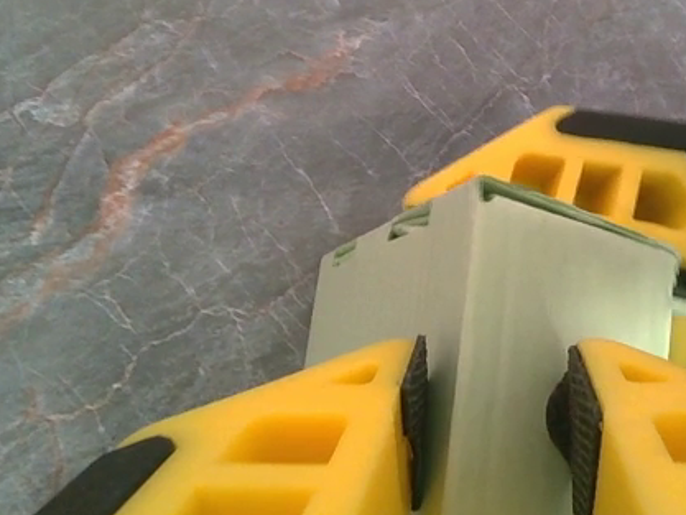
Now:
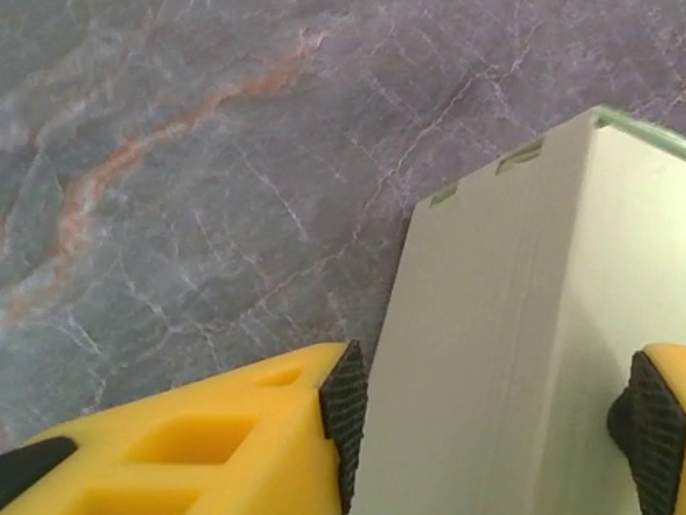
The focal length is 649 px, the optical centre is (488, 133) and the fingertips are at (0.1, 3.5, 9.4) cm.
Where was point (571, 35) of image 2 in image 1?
[598, 55]
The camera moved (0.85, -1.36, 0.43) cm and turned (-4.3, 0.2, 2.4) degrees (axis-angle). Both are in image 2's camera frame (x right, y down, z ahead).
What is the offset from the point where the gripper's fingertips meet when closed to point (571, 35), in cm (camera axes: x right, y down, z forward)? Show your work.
In image 1: (598, 55)
Lens distortion: small
With the camera's turn undone = (598, 55) rotated by (4.3, -0.2, -2.4) degrees = (593, 1)
Disparity in y = 1 - 35 = -34 px
Pixels from centre = 1 - 133 = -132 px
Depth = (focal length · move down - pixels from centre · move ahead) / disparity = (649 · (-1.36) - (-132) · 0.43) / (-34) = (-882.64 - (-56.76)) / (-34) = -825.88 / (-34) = 24.3 cm
Right of the camera = (x - centre x) · depth / focal length = (571 - 488) · 24.3 / 649 = 3.1 cm
Down from the camera = (y - centre y) · depth / focal length = (35 - 133) · 24.3 / 649 = -3.7 cm
From the fingertips = (right, down, depth) - fingertips = (3.1, -3.7, 24.3) - (0.1, 3.5, 9.4) = (3.0, -7.2, 14.9) cm
Would the fingertips close on that exact spot? no
